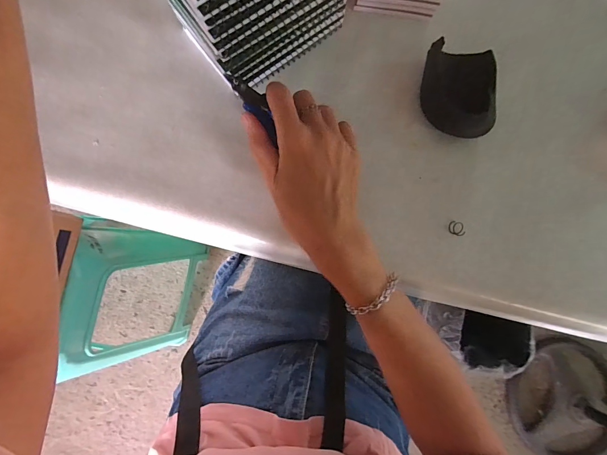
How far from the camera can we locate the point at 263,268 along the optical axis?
1.539ft

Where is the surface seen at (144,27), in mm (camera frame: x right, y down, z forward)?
(-154, -193, 312)

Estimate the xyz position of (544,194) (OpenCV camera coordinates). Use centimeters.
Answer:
(23.1, -3.1, 30.8)

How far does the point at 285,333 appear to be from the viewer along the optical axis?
41.3 cm

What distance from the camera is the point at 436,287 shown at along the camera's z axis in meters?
0.301

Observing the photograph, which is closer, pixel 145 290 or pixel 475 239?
pixel 475 239

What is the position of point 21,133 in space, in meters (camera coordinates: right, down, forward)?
(-0.127, -0.042, 0.145)

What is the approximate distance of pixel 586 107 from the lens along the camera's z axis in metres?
0.316

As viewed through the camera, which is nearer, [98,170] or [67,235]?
[98,170]

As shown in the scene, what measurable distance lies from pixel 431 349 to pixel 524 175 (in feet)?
0.630

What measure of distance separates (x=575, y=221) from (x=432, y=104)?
17.5cm

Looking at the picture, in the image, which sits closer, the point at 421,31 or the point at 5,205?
the point at 5,205

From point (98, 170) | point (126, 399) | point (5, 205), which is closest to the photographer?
point (5, 205)

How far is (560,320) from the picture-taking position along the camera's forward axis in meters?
0.298

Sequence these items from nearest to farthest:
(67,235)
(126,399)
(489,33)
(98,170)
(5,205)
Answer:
(5,205) → (98,170) → (489,33) → (67,235) → (126,399)

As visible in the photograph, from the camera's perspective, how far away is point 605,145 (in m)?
0.314

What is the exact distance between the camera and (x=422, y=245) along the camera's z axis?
29.8 cm

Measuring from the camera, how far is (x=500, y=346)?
2.664ft

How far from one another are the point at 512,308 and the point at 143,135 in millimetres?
384

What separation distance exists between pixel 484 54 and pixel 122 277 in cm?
110.1

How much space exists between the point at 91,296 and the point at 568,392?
4.321 ft

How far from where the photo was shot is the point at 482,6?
33.7cm

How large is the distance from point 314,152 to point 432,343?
0.612 ft
